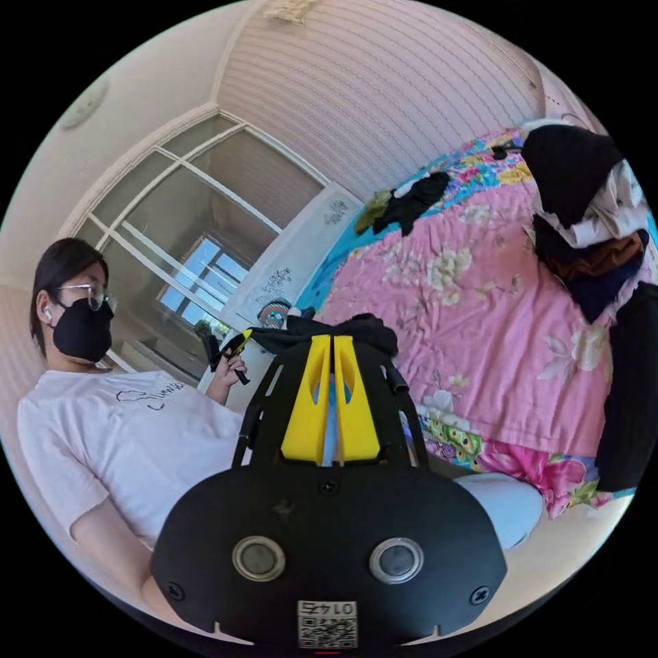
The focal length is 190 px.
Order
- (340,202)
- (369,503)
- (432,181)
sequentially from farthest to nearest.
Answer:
(340,202)
(432,181)
(369,503)

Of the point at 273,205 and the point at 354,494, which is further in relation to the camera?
the point at 273,205

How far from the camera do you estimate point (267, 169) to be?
159.2 cm

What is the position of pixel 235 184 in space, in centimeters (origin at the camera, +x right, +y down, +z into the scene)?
(-101.9, -163.5, 154.8)

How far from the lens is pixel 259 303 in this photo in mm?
1404

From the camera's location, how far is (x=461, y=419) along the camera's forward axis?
0.270 m

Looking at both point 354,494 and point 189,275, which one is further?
point 189,275

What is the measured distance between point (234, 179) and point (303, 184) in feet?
2.546

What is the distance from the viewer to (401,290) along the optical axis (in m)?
0.588

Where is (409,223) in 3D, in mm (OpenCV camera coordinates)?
(363, -506, 745)

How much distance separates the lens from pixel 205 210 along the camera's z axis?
144.5cm

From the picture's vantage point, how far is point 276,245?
1454mm

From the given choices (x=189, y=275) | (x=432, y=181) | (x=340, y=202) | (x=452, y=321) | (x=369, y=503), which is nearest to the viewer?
(x=369, y=503)

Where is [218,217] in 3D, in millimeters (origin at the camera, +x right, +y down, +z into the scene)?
(-1108, -1170, 1515)

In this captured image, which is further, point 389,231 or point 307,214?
point 307,214

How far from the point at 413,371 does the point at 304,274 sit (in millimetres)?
1325

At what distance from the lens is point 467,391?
0.912 ft

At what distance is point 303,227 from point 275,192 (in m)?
0.706

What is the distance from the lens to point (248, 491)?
0.041 metres

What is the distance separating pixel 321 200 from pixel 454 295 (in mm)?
1737

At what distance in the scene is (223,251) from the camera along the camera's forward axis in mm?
1615

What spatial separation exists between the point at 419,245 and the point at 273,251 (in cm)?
119.5

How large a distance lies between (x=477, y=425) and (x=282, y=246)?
1637mm
